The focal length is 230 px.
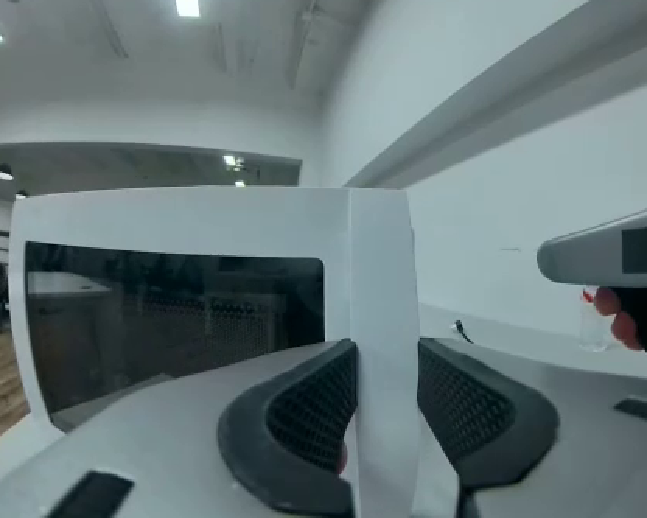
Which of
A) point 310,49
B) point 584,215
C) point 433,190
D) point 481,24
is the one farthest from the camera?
point 310,49

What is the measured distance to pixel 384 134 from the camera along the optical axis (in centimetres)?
101.1

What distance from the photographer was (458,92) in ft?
1.739

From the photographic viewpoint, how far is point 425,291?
0.993 m

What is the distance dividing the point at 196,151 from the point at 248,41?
135.4cm

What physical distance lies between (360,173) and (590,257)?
1.419m

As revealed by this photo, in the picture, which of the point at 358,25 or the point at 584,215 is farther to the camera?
the point at 358,25

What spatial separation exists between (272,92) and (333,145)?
1.393 metres

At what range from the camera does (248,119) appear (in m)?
2.531

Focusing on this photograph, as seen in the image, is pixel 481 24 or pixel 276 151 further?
pixel 276 151

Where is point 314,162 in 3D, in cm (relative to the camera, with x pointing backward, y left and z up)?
(-270.7, 13.5, 114.3)

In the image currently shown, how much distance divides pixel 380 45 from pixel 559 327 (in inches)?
65.38

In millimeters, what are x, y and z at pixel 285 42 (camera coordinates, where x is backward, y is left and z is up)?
(-1967, 553, 2259)

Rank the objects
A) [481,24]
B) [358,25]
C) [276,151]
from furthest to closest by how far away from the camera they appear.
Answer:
[276,151] > [358,25] > [481,24]

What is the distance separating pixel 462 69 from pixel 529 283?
0.690m

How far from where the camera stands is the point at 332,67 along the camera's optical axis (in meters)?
2.132

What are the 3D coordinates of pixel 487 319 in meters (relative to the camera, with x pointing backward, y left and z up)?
(-0.649, -0.523, -0.220)

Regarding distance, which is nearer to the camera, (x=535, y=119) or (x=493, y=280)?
(x=535, y=119)

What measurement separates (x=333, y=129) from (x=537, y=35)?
193.5cm

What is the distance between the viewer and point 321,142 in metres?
2.556

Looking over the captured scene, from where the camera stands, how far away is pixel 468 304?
73.4cm

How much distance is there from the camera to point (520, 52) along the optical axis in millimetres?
309

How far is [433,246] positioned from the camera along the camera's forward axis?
93.0 cm
